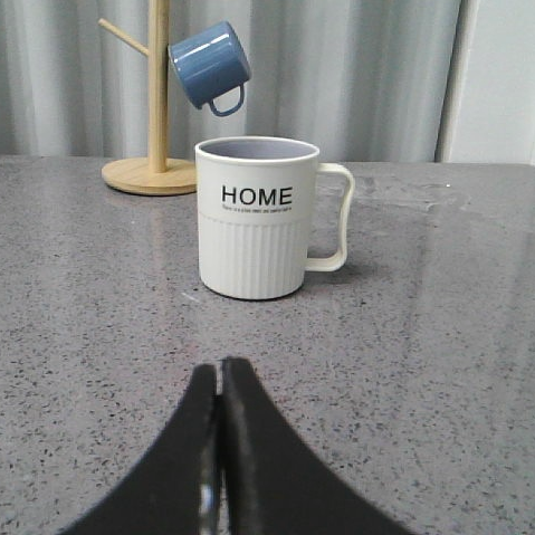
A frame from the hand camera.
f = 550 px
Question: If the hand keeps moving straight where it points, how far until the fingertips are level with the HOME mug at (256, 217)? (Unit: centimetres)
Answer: 22.1

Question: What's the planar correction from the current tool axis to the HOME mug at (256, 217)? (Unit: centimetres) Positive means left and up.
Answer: -2.2, -2.4

